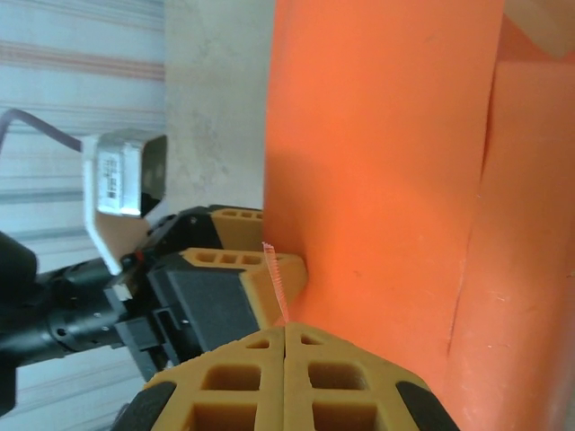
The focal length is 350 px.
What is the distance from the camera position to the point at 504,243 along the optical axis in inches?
3.88

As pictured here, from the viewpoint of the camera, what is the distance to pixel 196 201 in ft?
1.773

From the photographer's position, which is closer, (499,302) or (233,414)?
(233,414)

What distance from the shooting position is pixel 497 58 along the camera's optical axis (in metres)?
0.095

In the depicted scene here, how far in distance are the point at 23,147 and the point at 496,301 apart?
693 mm

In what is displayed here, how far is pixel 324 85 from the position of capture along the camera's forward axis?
156mm

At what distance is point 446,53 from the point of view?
107mm

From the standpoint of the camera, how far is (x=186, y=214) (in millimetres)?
244

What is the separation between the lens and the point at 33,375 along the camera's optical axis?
671mm

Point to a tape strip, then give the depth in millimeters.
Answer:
(276, 281), 174 millimeters

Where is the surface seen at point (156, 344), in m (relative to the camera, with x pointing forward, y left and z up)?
(0.181, 0.066, -0.068)

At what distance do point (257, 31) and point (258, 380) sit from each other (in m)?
0.346

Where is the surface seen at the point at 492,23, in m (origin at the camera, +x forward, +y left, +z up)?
(0.096, -0.057, 0.052)

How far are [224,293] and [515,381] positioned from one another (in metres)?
0.118

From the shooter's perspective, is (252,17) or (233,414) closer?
(233,414)

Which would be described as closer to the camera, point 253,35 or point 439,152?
point 439,152

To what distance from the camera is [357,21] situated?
0.136m

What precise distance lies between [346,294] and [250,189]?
24.2cm
